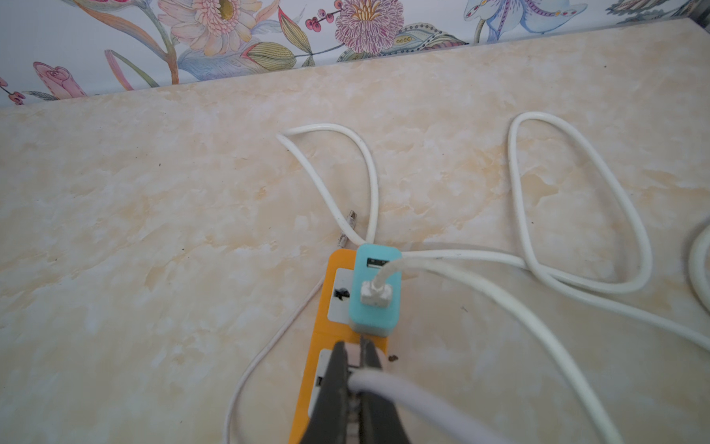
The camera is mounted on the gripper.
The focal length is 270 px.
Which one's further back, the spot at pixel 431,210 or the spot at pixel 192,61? The spot at pixel 192,61.
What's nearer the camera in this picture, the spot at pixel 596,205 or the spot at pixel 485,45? The spot at pixel 596,205.
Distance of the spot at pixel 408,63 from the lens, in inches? 14 inches.
